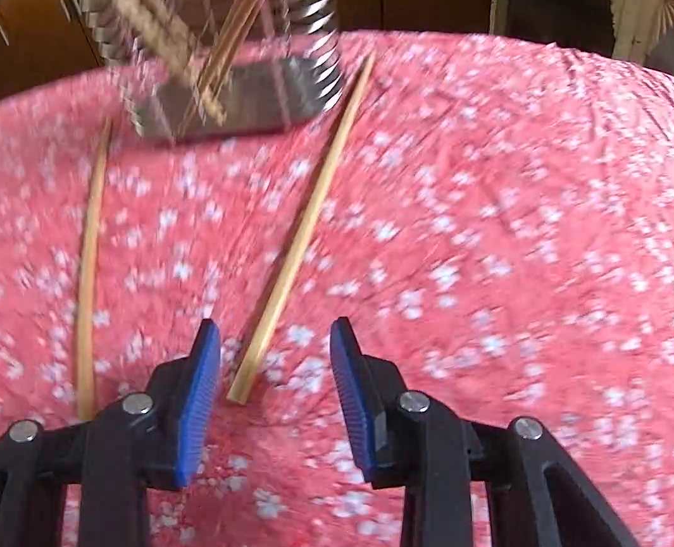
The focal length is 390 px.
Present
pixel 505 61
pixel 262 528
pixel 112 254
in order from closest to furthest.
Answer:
pixel 262 528, pixel 112 254, pixel 505 61

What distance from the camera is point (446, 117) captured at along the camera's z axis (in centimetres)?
22.5

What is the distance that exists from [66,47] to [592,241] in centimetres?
170.0

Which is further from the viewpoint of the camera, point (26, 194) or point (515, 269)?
point (26, 194)

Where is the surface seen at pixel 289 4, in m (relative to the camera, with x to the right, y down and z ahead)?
(-0.020, -0.137, 0.164)

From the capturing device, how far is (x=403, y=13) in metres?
1.116

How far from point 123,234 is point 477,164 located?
7.77 inches

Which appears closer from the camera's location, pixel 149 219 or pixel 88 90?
pixel 149 219

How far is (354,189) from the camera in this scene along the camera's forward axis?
0.194 metres

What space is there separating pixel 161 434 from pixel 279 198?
5.61 inches

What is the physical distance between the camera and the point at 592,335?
0.145 m

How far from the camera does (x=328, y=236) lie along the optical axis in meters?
0.178

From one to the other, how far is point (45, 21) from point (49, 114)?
1.323m

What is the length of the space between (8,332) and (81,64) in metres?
1.548

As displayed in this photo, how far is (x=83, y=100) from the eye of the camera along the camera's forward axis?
27.1cm

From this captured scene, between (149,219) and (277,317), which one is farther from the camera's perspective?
(149,219)

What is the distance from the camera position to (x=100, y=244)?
0.180 meters

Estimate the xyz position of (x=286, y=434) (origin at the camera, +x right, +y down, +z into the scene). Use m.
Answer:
(-0.016, 0.059, 0.132)

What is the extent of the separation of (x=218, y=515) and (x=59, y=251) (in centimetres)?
16.4

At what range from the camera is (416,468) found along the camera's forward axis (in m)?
0.067

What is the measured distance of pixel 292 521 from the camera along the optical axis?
0.375ft

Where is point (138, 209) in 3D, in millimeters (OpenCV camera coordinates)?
(-108, -34, 192)

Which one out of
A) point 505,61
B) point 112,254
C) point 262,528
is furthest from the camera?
point 505,61
